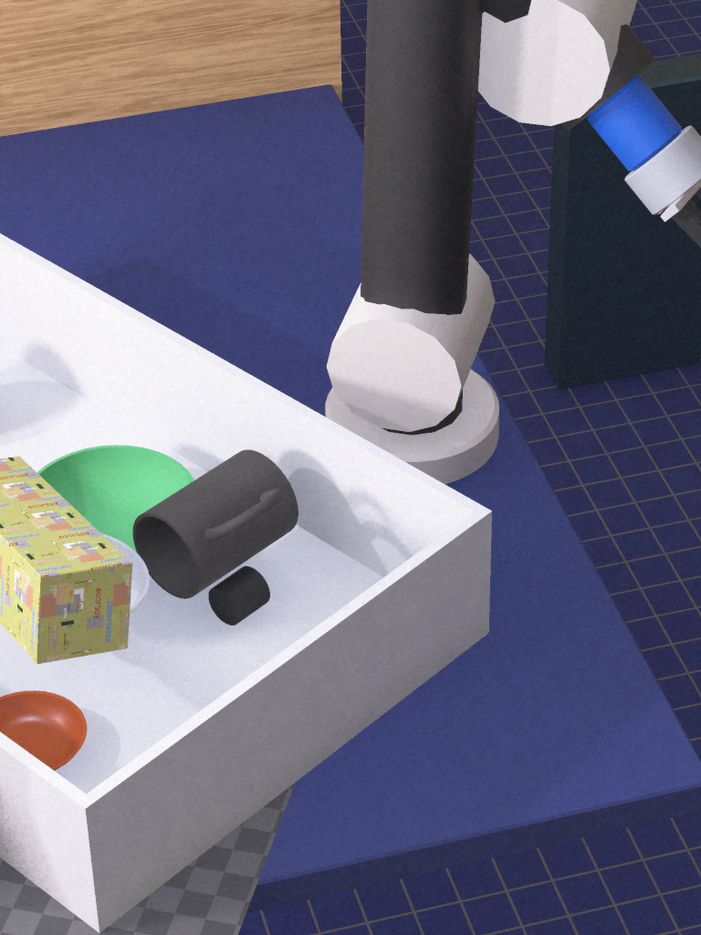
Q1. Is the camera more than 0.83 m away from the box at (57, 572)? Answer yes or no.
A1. yes

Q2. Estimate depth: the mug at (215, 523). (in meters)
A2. Close to 1.91 m.

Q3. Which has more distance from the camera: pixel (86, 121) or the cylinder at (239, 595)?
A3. I'd go with pixel (86, 121).

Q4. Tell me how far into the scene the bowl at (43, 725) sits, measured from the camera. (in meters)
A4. 1.87 m or so.

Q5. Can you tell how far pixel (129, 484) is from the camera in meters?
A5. Close to 2.07 m.

